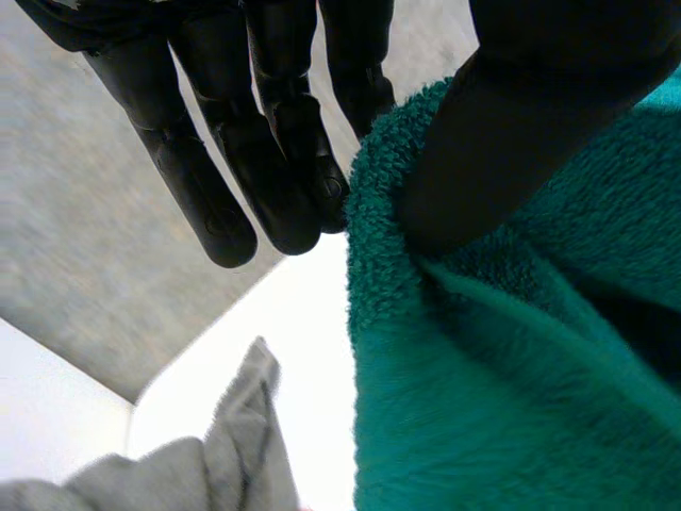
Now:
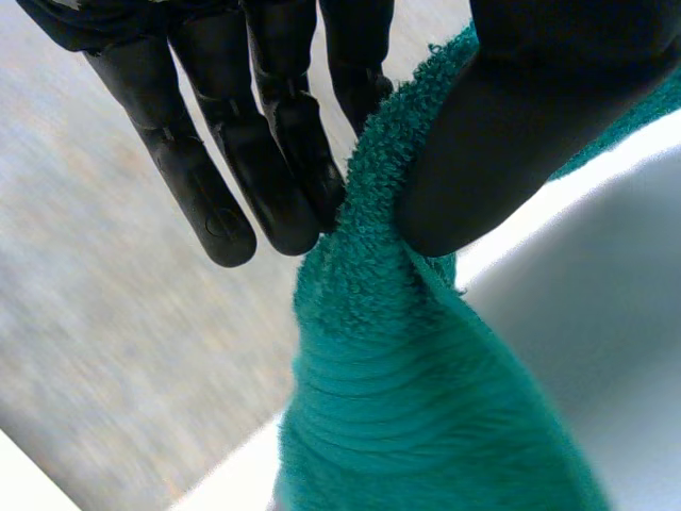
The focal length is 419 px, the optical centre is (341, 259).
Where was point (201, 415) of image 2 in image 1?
[177, 296]
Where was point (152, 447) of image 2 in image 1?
[138, 324]
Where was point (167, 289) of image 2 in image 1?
[129, 186]
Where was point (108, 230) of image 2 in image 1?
[58, 130]
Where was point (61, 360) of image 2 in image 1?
[39, 256]
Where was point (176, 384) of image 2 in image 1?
[151, 272]
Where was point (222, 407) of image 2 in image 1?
[196, 288]
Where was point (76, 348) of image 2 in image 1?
[51, 245]
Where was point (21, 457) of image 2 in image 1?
[24, 338]
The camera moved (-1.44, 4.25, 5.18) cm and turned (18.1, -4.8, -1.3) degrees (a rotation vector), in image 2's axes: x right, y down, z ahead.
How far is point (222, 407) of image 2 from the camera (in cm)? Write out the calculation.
Match in image 1: (196, 288)
Lens distortion: small
With the camera's turn undone = (196, 288) rotated by (-18.1, 4.8, 1.3) degrees = (223, 423)
Disparity in y = 423 - 407 = 16 px
Pixels from centre = 423 - 259 = 164 px
Depth = (focal length * move down - pixels from centre * move ahead) / disparity = (419 * 4.25 - 164 * 5.18) / 16 = (1780.75 - 849.52) / 16 = 931.23 / 16 = 58.2 cm
